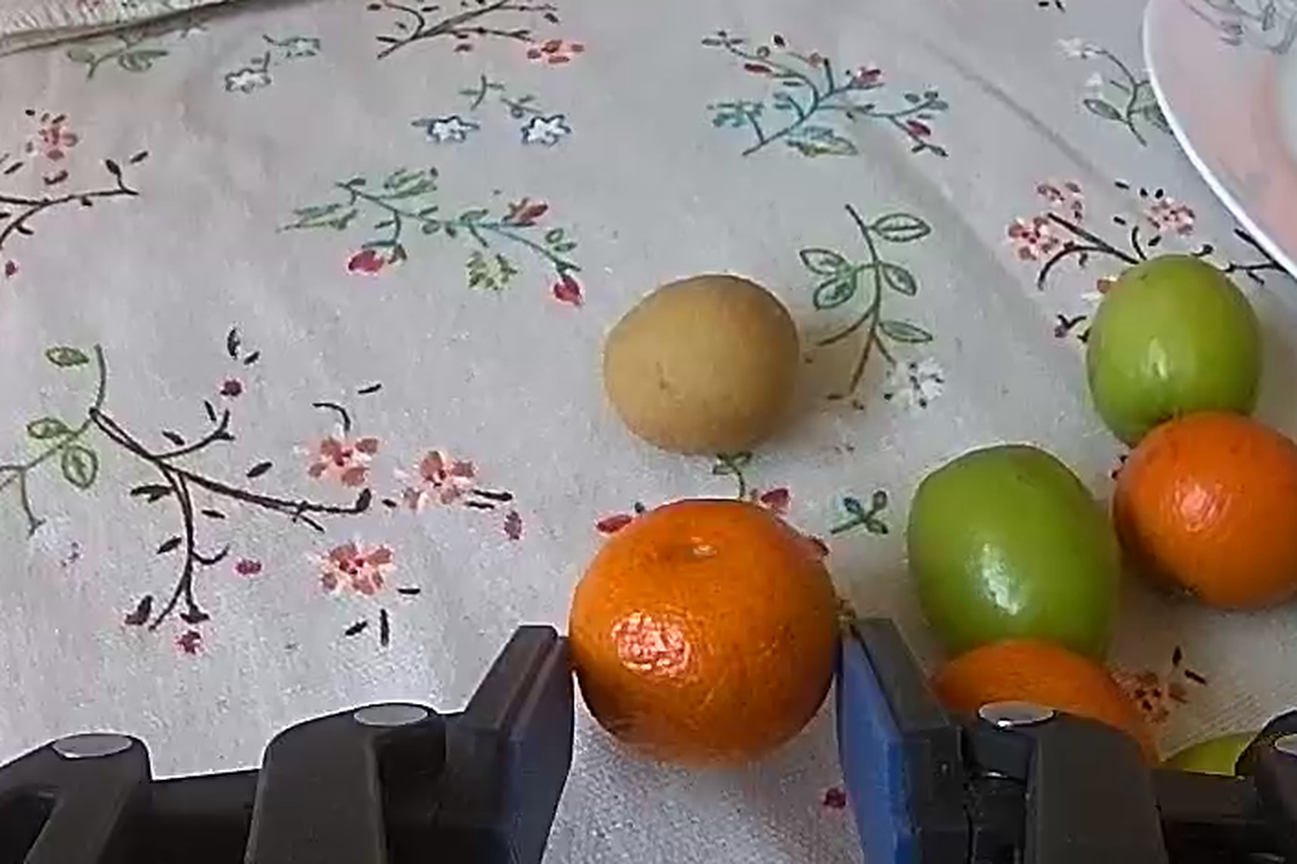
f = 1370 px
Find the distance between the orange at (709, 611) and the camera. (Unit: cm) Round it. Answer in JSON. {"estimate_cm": 15}
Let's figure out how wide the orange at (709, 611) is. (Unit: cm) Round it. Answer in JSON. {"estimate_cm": 3}
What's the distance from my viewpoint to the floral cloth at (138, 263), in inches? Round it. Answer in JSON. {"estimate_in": 9}
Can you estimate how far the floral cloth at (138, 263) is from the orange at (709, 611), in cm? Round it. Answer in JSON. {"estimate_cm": 14}
